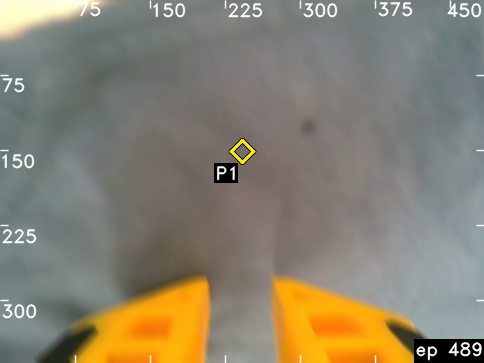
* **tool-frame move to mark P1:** Right 0.00m, up 0.04m and forward 0.01m.
